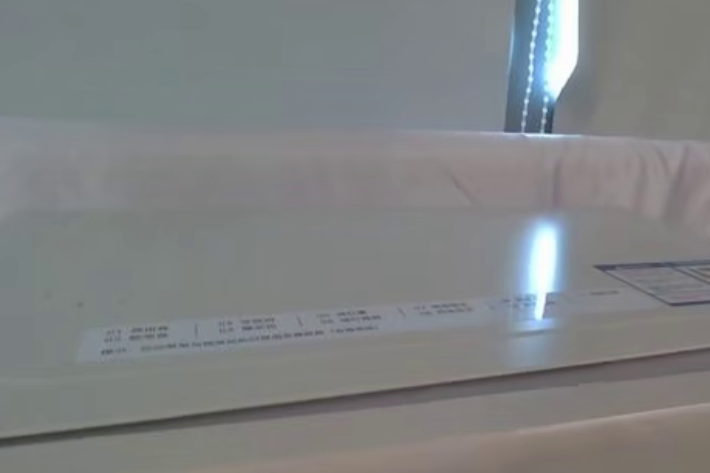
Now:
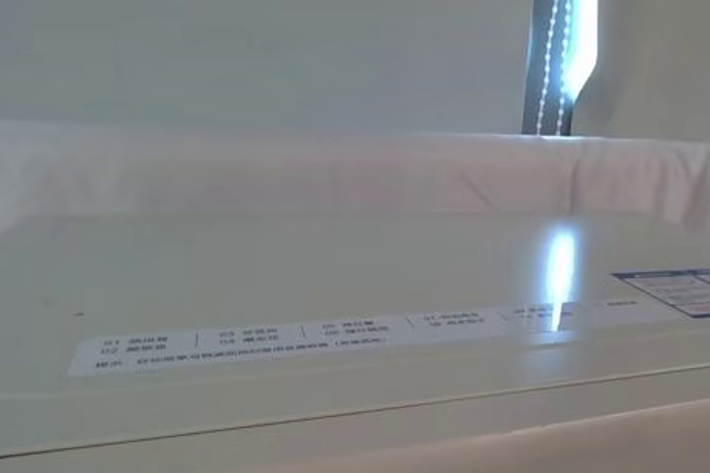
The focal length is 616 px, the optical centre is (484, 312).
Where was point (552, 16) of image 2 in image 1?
[536, 17]
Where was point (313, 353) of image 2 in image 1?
[312, 338]
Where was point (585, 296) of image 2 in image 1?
[568, 286]
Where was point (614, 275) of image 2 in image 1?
[596, 267]
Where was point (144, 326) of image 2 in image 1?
[147, 315]
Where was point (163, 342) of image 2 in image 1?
[164, 331]
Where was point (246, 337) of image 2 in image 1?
[245, 326]
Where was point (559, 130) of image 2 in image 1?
[543, 128]
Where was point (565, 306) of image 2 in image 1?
[549, 296]
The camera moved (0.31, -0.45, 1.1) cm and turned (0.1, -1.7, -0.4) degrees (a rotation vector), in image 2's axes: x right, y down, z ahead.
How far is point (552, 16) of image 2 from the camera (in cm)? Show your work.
Match in image 1: (536, 17)
Lens distortion: small
With the camera's turn undone = (536, 17) rotated by (-0.1, 1.7, 0.4) degrees = (556, 18)
Disparity in x = 556 - 552 = 4 px, too small to triangulate
Depth ≈ 70.3 cm
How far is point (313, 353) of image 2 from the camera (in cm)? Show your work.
Match in image 1: (312, 338)
Lens distortion: small
With the camera's turn undone = (312, 338) rotated by (-0.1, 1.7, 0.4) degrees = (331, 338)
Disparity in x = 331 - 313 = 18 px
Pixels from centre = 331 - 484 = -153 px
Depth = (focal length × move right - pixels from centre × move ahead) / disparity = (616 × 0.31 - (-153) × 1.1) / 18 = (190.96 - (-168.3)) / 18 = 359.26 / 18 = 20.0 cm
